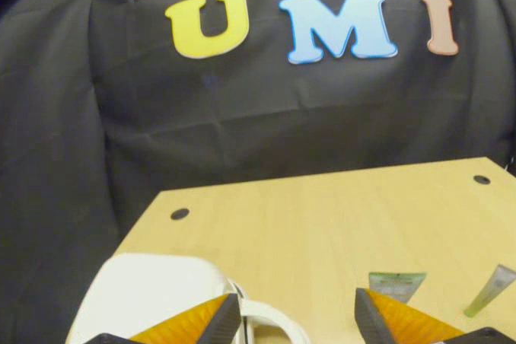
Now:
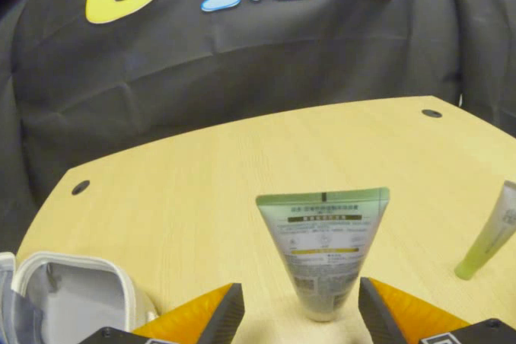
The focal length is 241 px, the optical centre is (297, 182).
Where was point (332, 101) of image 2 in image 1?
[400, 157]
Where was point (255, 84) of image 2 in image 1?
[335, 138]
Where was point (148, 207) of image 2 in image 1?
[249, 240]
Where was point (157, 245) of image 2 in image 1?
[257, 270]
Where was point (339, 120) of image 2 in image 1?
[401, 184]
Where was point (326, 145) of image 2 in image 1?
[388, 208]
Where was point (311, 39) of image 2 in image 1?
[385, 100]
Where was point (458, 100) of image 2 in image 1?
[508, 162]
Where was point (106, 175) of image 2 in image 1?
[205, 207]
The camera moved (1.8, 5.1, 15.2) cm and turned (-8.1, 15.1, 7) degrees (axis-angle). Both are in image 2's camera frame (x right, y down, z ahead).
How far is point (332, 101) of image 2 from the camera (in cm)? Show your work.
In image 1: (400, 157)
Lens distortion: too large to triangulate
Depth by eye ~ 88.6 cm
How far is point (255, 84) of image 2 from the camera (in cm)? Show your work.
In image 1: (335, 138)
Lens distortion: too large to triangulate
Depth by eye ~ 77.2 cm
